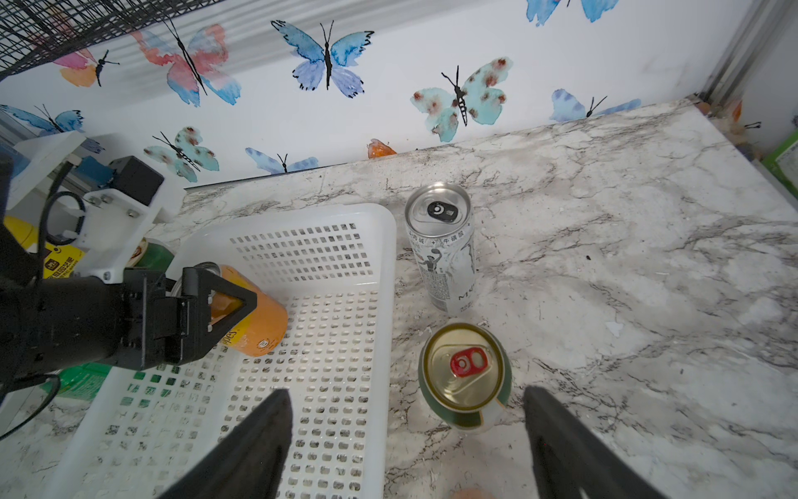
fingertip approach offset of the slim silver can at pixel 444,267 (inches) = 5.6
gap fingertips the white basket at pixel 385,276 (inches) = 6.0
the gold-topped green can at pixel 464,376 forward distance from tips along the gripper's pointing direction (inches) = 2.6
the tilted orange can at pixel 259,328 camera depth (inches) = 11.8
sideways alignment to the slim silver can at pixel 444,267 (inches; count left as positive) = -1.4
L/R of the gold-topped green can at pixel 464,376 w.r.t. gripper = right
